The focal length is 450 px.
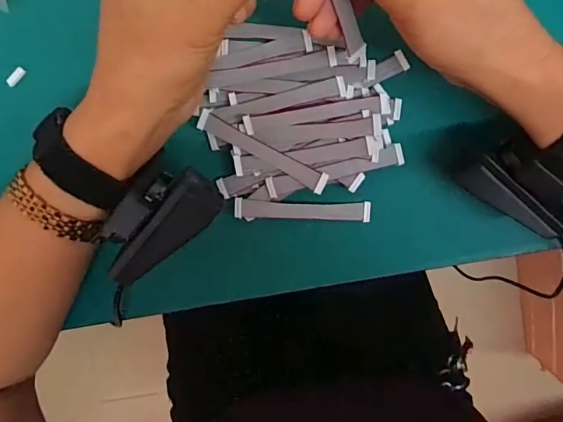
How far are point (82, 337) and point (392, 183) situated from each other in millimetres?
1179

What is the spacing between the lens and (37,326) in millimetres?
278

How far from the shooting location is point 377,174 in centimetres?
28.7

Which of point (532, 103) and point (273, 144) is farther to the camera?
point (273, 144)

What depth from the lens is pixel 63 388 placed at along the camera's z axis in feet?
3.862

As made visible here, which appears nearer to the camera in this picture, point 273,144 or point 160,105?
point 160,105

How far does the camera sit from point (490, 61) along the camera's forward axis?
20.1cm

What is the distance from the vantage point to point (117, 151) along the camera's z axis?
224 millimetres

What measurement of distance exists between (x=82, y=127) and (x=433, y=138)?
0.661 feet

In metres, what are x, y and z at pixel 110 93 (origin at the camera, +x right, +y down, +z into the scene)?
(-0.079, -0.054, 0.210)

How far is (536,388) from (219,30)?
1.143 metres

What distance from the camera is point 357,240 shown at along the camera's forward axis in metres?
0.302

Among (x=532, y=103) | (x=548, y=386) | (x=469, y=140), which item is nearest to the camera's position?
(x=532, y=103)

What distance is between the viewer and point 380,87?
0.929ft

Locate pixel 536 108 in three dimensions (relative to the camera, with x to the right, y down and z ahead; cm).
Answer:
(12.7, -5.1, 21.4)

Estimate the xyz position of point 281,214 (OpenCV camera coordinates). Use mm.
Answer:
(0, 2, 298)

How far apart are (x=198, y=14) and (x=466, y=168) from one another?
0.180 m

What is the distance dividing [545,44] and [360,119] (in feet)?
0.346

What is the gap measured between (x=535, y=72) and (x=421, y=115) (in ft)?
0.273

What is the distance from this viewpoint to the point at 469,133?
0.885ft

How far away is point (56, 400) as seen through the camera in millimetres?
1158

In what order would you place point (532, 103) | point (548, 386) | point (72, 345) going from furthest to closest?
1. point (72, 345)
2. point (548, 386)
3. point (532, 103)
